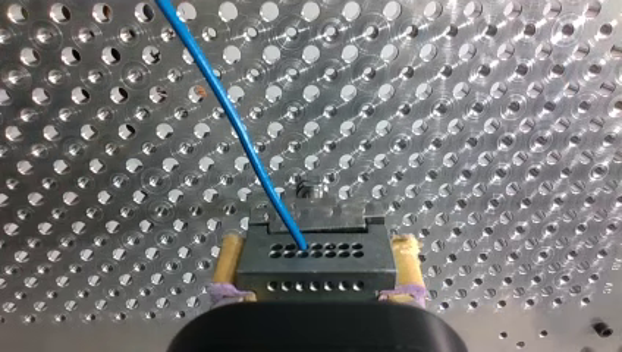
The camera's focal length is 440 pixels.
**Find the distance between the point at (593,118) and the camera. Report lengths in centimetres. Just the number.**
24.7

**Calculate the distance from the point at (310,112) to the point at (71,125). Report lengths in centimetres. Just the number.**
12.7

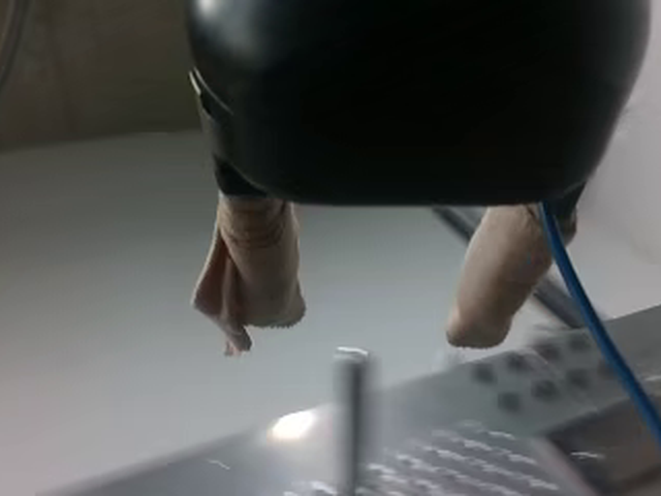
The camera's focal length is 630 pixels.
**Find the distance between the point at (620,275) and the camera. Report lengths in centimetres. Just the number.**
170.8

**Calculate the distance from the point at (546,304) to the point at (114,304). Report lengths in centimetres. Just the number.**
125.0

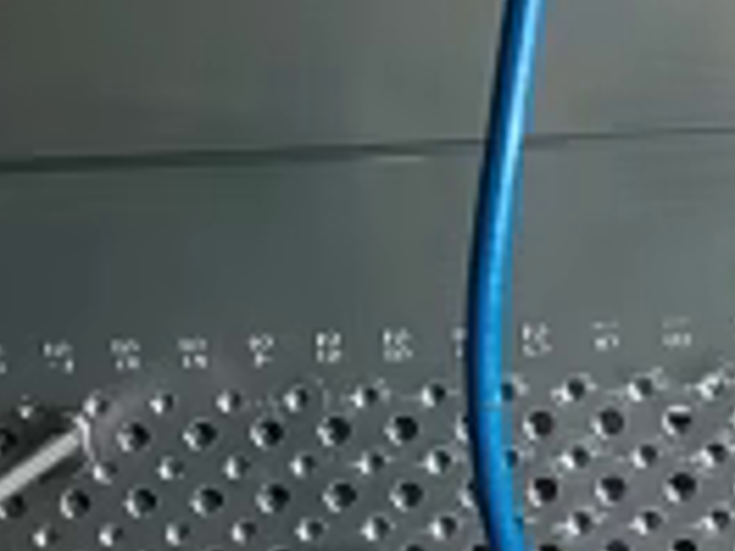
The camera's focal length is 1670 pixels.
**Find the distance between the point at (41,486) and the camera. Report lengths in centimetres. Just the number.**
50.9

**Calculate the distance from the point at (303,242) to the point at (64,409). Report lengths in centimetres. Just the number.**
8.8

